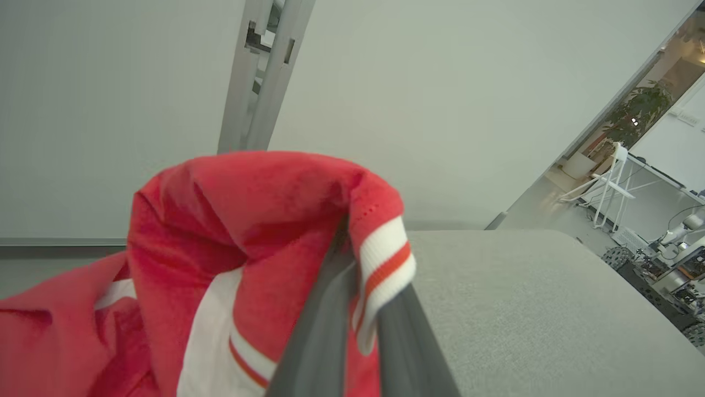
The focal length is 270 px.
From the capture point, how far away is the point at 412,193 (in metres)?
0.754

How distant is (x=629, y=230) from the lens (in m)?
2.432

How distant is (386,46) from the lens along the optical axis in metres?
0.453

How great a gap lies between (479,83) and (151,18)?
585mm

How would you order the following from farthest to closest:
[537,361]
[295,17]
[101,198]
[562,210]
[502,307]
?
[562,210]
[101,198]
[295,17]
[502,307]
[537,361]

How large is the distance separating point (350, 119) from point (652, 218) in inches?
132.49

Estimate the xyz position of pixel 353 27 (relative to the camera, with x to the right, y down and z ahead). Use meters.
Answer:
(0.003, -0.264, 0.413)

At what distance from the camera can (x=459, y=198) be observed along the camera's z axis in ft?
2.832

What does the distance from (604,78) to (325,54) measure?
0.826m

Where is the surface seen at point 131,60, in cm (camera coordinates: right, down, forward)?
(-28.6, -17.8, 33.7)

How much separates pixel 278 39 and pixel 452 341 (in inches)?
17.59

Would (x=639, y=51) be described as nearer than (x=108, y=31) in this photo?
No

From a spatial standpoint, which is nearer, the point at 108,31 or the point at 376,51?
the point at 108,31

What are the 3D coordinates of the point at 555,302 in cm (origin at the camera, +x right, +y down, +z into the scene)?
(31.3, 16.2, 40.6)

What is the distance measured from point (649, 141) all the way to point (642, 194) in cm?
54.1

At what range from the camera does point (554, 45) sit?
1.911 ft

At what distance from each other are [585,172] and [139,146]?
14.507 ft

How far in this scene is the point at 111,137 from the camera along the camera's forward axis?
1.261 ft

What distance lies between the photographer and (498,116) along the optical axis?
0.672 m

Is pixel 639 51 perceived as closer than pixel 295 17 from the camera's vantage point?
No

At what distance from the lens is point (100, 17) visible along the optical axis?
29.7 centimetres

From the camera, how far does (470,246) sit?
1.435ft

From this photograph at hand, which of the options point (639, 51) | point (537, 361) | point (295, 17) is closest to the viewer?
point (537, 361)
